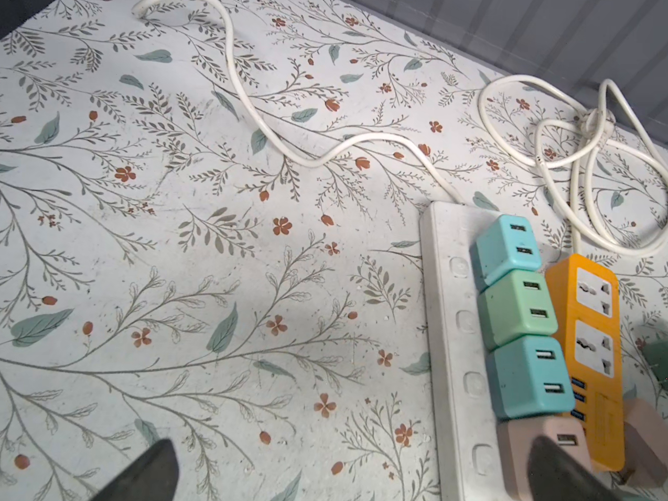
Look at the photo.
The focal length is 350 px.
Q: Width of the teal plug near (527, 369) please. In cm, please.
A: My estimate is 4.7 centimetres.
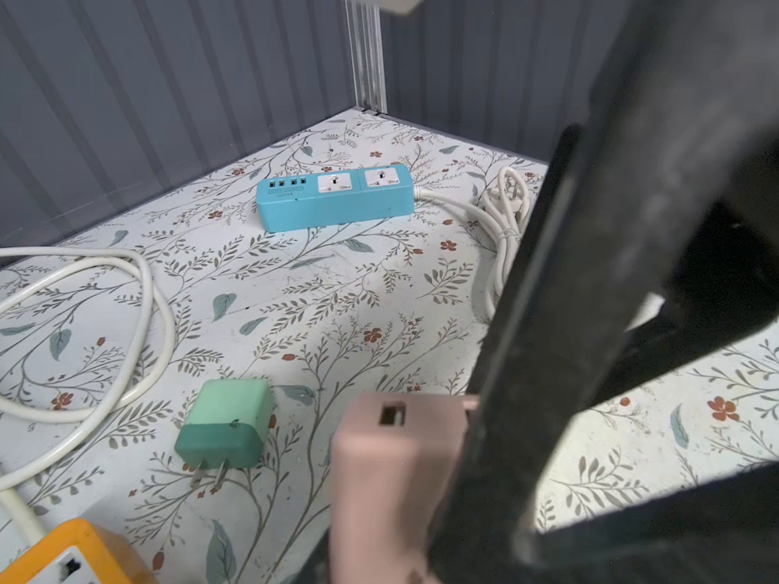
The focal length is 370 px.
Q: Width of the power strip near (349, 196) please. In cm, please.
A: My estimate is 5.4 centimetres.
